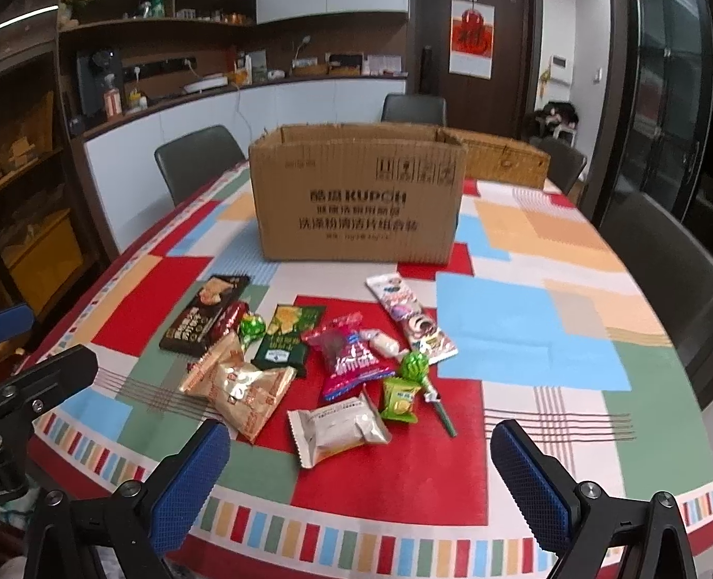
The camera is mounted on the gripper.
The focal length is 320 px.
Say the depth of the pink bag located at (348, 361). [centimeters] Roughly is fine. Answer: Roughly 24 cm from the viewpoint.
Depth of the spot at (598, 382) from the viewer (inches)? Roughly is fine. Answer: About 10 in from the camera.
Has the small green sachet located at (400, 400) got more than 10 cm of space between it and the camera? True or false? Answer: True.
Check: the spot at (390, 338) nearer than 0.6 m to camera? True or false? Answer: True.
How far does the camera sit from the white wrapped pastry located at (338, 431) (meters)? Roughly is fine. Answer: I'd estimate 0.20 m.
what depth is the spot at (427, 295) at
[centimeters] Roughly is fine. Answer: Estimated at 35 cm.
